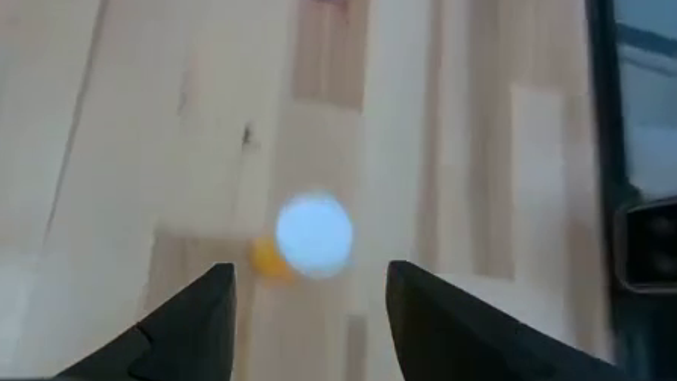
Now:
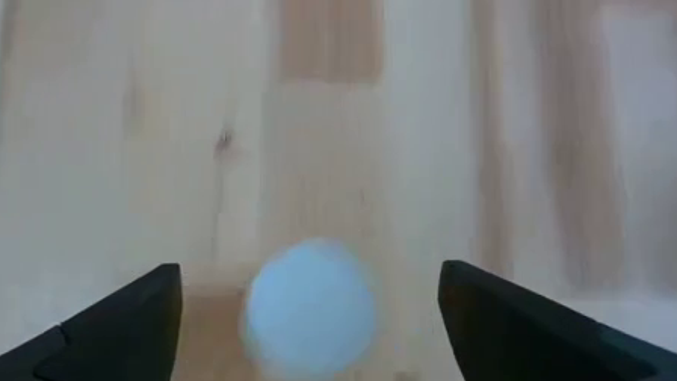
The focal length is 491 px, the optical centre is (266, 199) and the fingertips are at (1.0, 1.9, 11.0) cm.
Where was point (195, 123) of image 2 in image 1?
[227, 121]
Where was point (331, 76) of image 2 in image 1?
[327, 100]
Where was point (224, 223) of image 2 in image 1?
[240, 196]
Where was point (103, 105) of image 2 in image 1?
[161, 98]
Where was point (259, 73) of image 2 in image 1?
[276, 92]
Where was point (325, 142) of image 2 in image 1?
[318, 148]
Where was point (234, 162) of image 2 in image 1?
[252, 153]
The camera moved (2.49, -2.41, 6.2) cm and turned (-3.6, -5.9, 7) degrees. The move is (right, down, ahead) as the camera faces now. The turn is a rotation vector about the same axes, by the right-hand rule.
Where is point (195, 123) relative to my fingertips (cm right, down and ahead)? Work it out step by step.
Same point in image 1: (227, 121)
Lens distortion: small
Corrected for the turn = (227, 121) rotated by (3.6, 5.9, -7) degrees = (266, 92)
Parallax in x = 266 − 195 = 71 px
Pixels from centre = 266 − 266 = 0 px
Depth = (focal length × move right − pixels from centre × move ahead) ÷ parallax = (491 × 2.49 − 0 × 6.2) ÷ 71 = (1222.59 − 0) ÷ 71 = 1222.59 ÷ 71 = 17.2 cm
Right of the camera = (x − centre x) × depth ÷ focal length = (195 − 266) × 17.2 ÷ 491 = -2.5 cm
Down from the camera = (y − centre y) × depth ÷ focal length = (123 − 199) × 17.2 ÷ 491 = -2.7 cm
From the fingertips = (right, down, depth) − fingertips = (-2.5, -2.7, 17.2) − (1.0, 1.9, 11.0) = (-3.5, -4.6, 6.2) cm
Would closing now pinch that exact spot? no
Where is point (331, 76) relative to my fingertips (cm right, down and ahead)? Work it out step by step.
Same point in image 1: (327, 100)
Lens distortion: small
Corrected for the turn = (327, 100) rotated by (3.6, 5.9, -7) degrees = (365, 55)
Parallax in x = 365 − 331 = 34 px
Pixels from centre = 365 − 266 = 99 px
Depth = (focal length × move right − pixels from centre × move ahead) ÷ parallax = (491 × 2.49 − 99 × 6.2) ÷ 34 = (1222.59 − 613.8) ÷ 34 = 608.79 ÷ 34 = 17.9 cm
Right of the camera = (x − centre x) × depth ÷ focal length = (331 − 266) × 17.9 ÷ 491 = 2.4 cm
Down from the camera = (y − centre y) × depth ÷ focal length = (76 − 199) × 17.9 ÷ 491 = -4.5 cm
From the fingertips = (right, down, depth) − fingertips = (2.4, -4.5, 17.9) − (1.0, 1.9, 11.0) = (1.4, -6.4, 6.9) cm
Would closing now pinch that exact spot? no
